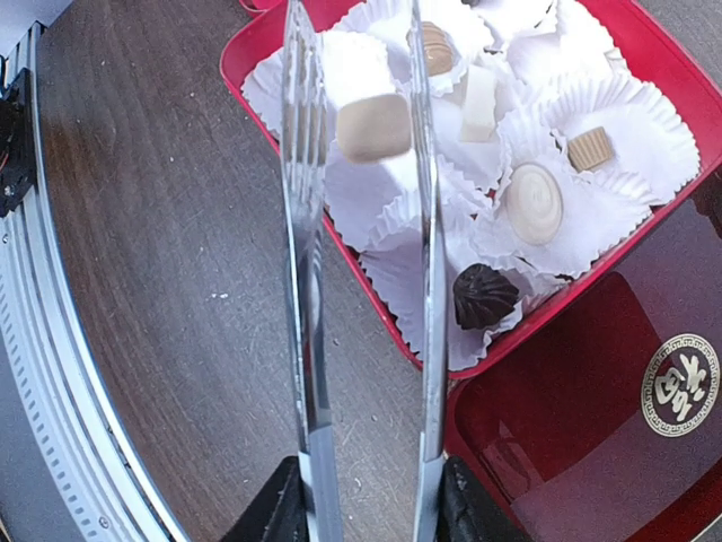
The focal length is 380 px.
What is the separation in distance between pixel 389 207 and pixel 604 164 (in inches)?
4.19

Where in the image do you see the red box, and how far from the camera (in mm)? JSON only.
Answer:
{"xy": [239, 62], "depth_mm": 165}

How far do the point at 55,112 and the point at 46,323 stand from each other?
0.21 meters

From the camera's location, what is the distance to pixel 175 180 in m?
0.22

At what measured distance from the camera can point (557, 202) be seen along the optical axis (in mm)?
159

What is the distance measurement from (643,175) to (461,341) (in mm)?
121

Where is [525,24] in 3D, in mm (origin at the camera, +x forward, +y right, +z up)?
(170, 88, 135)

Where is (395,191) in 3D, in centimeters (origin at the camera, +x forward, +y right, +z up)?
(17.5, 1.3, 3.6)

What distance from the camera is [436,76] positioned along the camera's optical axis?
0.577 ft

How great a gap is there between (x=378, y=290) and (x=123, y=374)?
7.38 inches

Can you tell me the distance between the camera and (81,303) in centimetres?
22.9

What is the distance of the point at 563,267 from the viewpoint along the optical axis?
15.3cm

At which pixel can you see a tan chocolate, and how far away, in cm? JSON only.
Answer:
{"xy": [375, 124], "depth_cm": 17.7}

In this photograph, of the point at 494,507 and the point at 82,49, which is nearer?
the point at 494,507

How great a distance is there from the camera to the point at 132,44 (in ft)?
0.83

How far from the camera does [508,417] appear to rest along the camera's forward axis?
166mm

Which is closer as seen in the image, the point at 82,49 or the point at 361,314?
the point at 361,314

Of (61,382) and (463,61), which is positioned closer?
(463,61)

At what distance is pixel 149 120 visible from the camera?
234 millimetres
